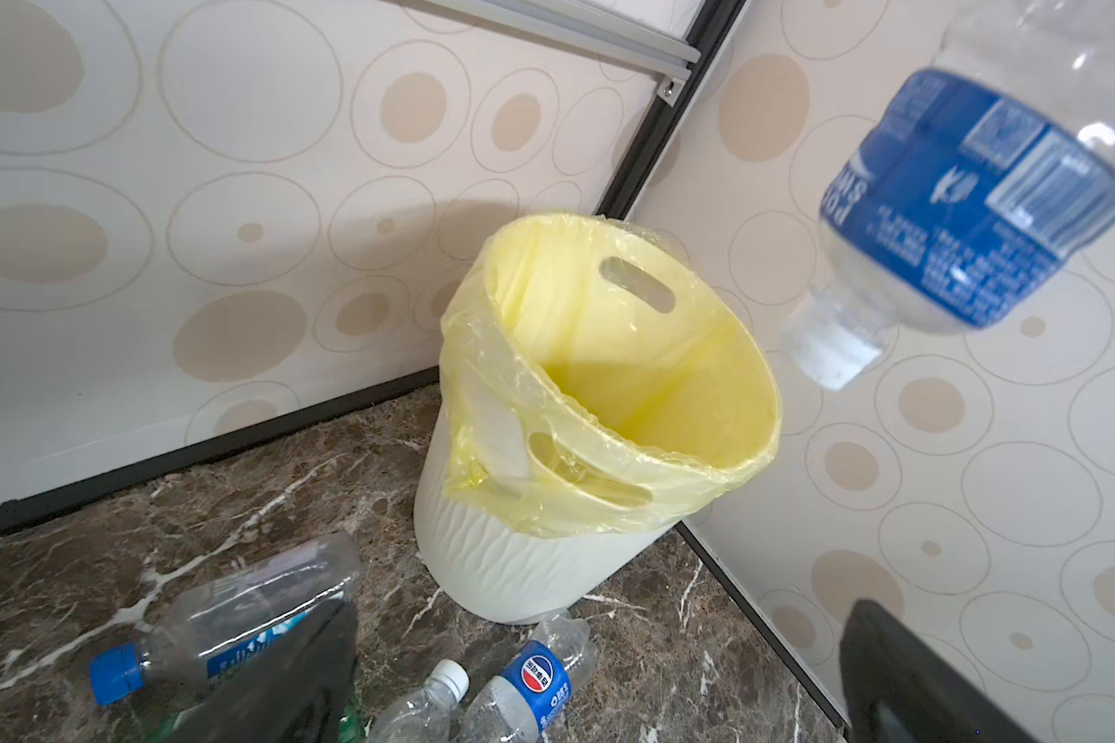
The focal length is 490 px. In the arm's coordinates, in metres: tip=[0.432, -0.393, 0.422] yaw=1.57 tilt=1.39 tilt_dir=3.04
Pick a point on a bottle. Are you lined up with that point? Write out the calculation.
Bottle: pixel (226, 618)
Spot straight below the gripper: below the image
Offset right in the image ≈ -0.115 m
Offset up in the image ≈ 0.124 m
Image right, in the arm's axes = (cos(yaw), sin(yaw)) = (cos(1.57), sin(1.57)) = (0.001, 1.000)
Image up, in the arm's axes = (-sin(yaw), cos(yaw)) = (-1.000, 0.001)
Move = offset right * image right + offset up * image up = -0.115 * (0.001, 1.000) + 0.124 * (-1.000, 0.001) = (-0.124, -0.115) m
Target = tip + move = (0.432, -0.393) + (-0.124, -0.115) = (0.308, -0.508) m
Length of the move = sqrt((-0.124)^2 + (-0.115)^2) = 0.169 m
Lined up (within 0.02 m)? 0.169 >= 0.02, so no
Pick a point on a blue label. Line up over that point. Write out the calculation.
Blue label: pixel (538, 676)
Spot straight below the gripper: below the image
Offset right in the image ≈ 0.122 m
Offset up in the image ≈ 0.122 m
Image right, in the arm's axes = (cos(yaw), sin(yaw)) = (cos(1.57), sin(1.57)) = (0.001, 1.000)
Image up, in the arm's axes = (-sin(yaw), cos(yaw)) = (-1.000, 0.001)
Move = offset right * image right + offset up * image up = 0.122 * (0.001, 1.000) + 0.122 * (-1.000, 0.001) = (-0.122, 0.122) m
Target = tip + move = (0.432, -0.393) + (-0.122, 0.122) = (0.310, -0.271) m
Length of the move = sqrt((-0.122)^2 + 0.122^2) = 0.173 m
Lined up to begin with (within 0.02 m)? 0.173 >= 0.02, so no
